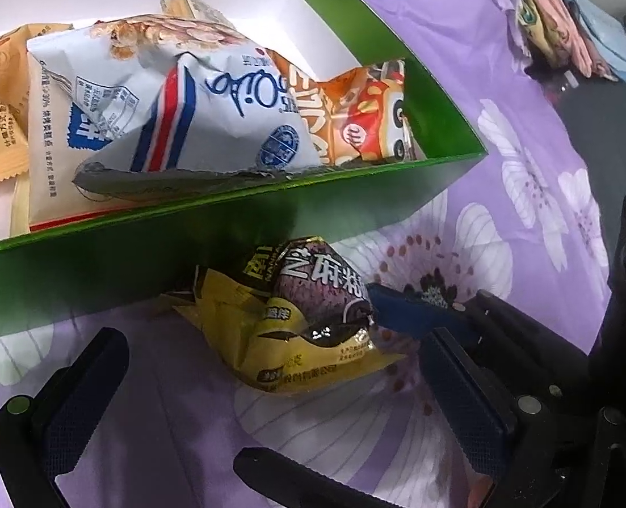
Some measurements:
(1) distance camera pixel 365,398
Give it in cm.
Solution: It's roughly 14.7 cm from the lens.
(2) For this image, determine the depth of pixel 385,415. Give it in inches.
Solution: It's 5.8 in away.
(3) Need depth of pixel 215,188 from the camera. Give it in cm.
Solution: It's 7.4 cm away.
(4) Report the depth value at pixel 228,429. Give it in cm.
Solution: Estimated at 11.6 cm.
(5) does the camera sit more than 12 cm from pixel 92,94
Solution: no
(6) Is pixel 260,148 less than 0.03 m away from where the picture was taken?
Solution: no
